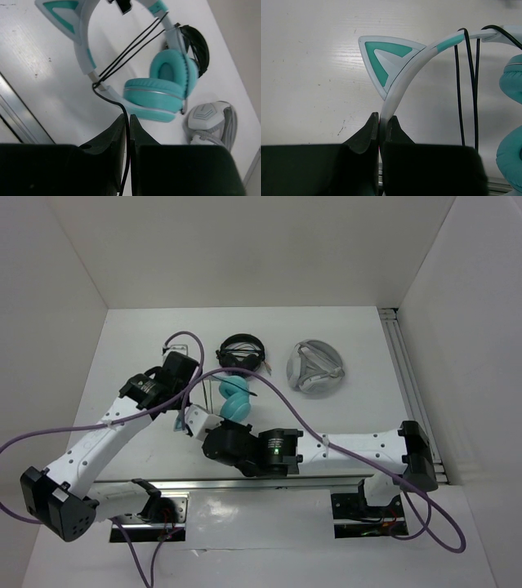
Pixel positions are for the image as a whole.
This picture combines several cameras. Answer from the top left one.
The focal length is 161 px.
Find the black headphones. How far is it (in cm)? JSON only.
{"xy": [197, 45], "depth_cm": 53.7}
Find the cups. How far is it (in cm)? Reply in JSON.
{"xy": [163, 87], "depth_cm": 21.0}
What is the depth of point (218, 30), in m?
0.63
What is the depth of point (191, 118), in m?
0.47
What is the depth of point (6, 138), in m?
0.28
